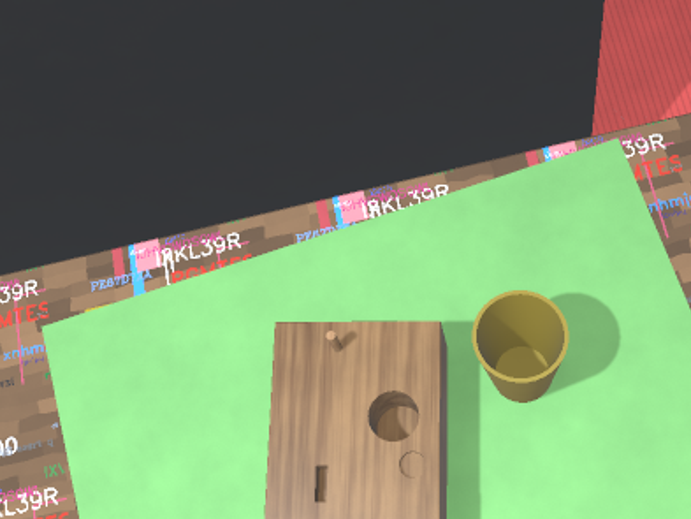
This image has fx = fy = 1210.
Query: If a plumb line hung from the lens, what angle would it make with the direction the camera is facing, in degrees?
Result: 21°
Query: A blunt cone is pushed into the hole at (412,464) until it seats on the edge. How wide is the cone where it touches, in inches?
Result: 0.8 inches
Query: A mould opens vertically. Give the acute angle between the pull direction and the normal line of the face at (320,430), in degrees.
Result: 0°
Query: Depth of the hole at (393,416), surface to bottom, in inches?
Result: 2.1 inches
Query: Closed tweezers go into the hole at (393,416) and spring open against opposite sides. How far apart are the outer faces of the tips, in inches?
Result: 1.5 inches
